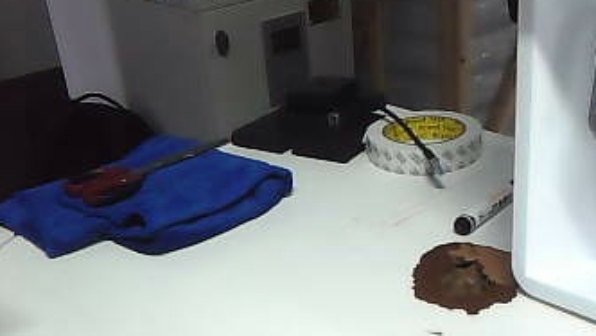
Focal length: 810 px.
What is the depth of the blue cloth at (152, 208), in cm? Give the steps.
Real span: about 24.3 cm
Edge pixels: (21, 234), (290, 181)
Span in pixels = sqrt((290 - 21)^2 + (234 - 181)^2) = 274 px
Depth = focal length * real span / span in pixels = 810 * 24.3 / 274 = 71.8 cm
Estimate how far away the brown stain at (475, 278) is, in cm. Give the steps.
Real span: about 7.3 cm
Edge pixels: (413, 278), (512, 278)
Span in pixels = 512 - 413 = 99 px
Depth = focal length * real span / span in pixels = 810 * 7.3 / 99 = 59.7 cm
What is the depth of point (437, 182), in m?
0.769
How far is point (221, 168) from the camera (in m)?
0.757
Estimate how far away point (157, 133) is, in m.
2.302
